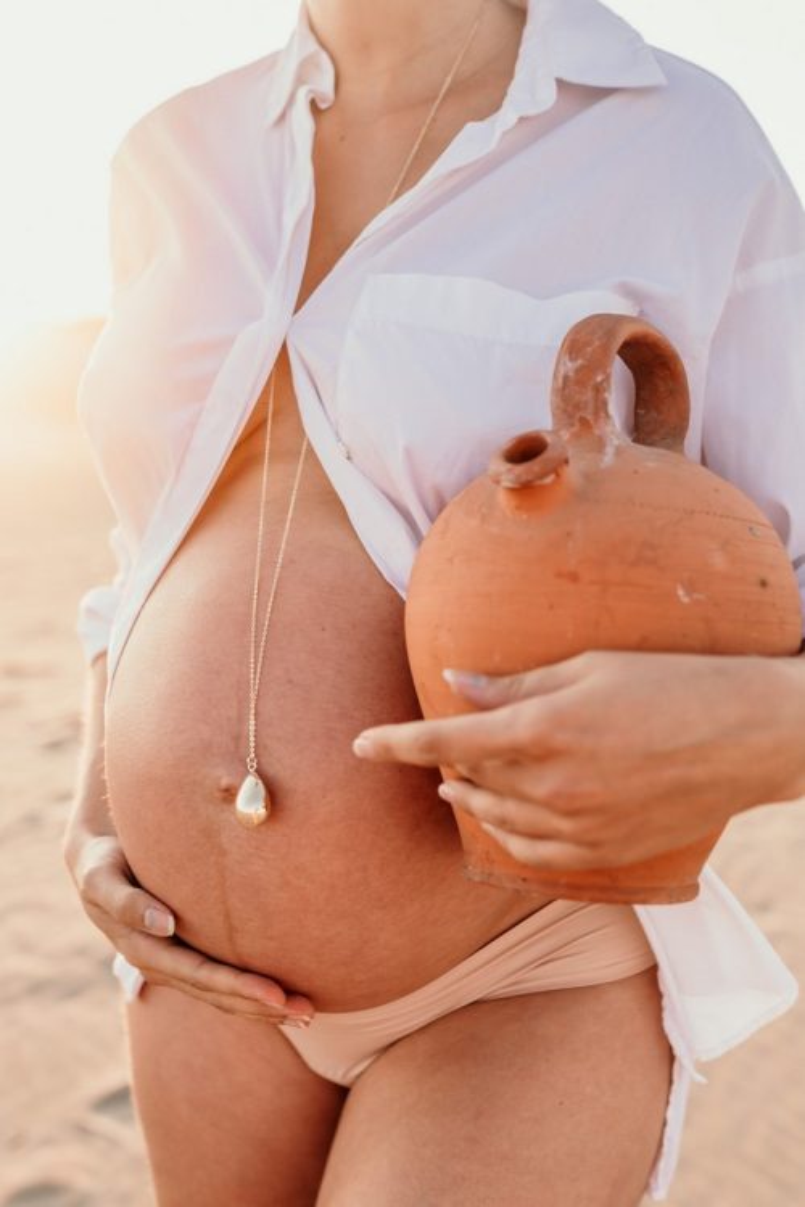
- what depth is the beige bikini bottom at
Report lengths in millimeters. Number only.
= 1146
